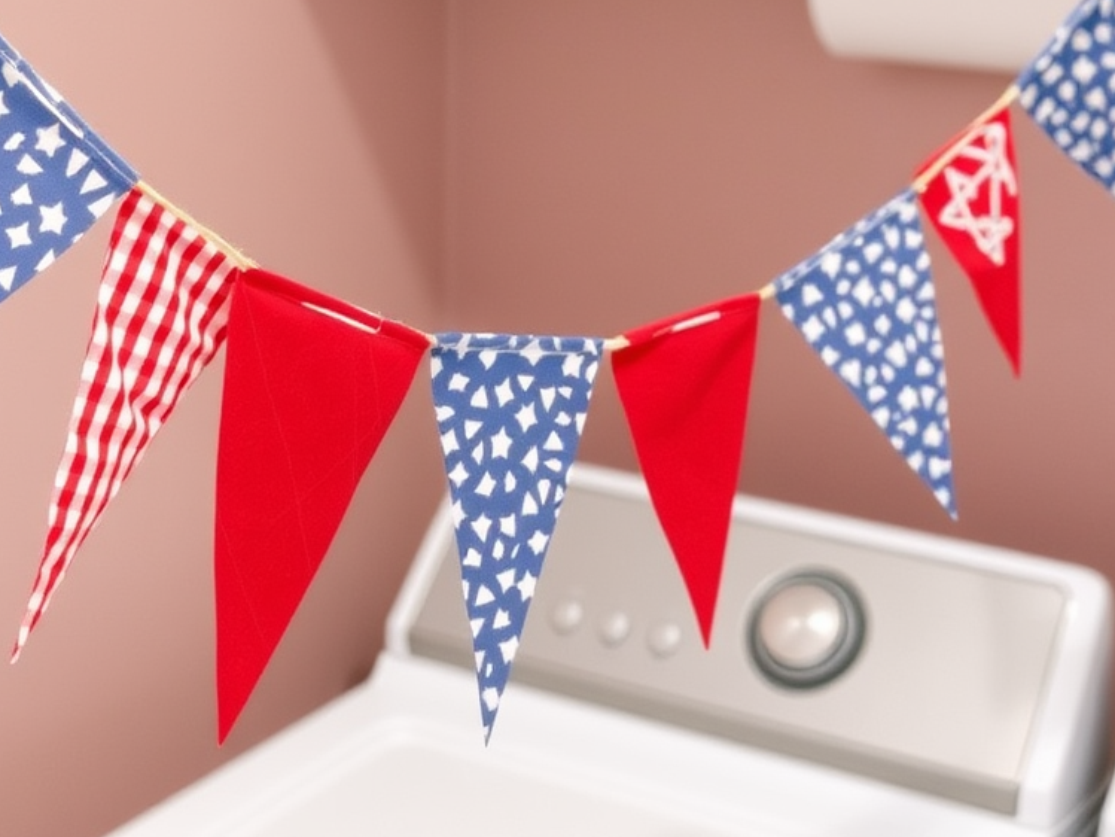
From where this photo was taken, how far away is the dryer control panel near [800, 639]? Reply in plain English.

That's 265 centimeters.

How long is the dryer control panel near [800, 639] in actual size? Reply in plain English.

57 centimeters.

